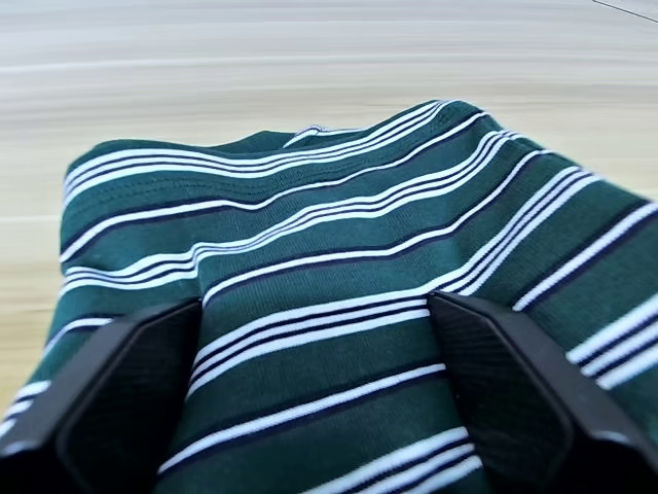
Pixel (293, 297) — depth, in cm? Maybe 9 centimeters.
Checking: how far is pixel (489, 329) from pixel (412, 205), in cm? Best guess: 7 centimeters.
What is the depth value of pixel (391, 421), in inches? It's roughly 3 inches from the lens.
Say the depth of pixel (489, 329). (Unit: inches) That's 3 inches.
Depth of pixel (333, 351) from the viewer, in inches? Maybe 3 inches.
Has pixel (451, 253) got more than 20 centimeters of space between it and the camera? no
